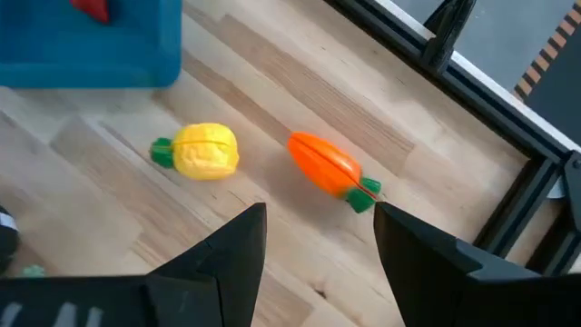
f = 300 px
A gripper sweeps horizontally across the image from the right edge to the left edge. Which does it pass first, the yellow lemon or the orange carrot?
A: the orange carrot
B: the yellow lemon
A: the orange carrot
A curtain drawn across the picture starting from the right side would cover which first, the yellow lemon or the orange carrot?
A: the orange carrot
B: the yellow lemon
A: the orange carrot
